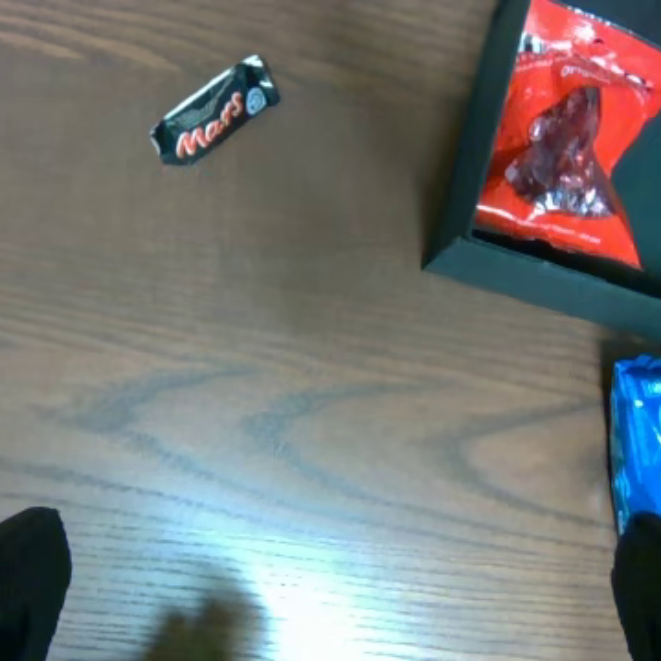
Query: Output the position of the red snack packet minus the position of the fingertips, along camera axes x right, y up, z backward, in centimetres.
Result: (14.8, 17.6, -24.7)
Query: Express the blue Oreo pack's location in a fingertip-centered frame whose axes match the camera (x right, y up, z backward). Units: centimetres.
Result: (18.0, -2.7, -24.1)
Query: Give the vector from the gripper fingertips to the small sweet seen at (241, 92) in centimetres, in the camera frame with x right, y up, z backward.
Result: (-5.5, 17.4, -25.6)
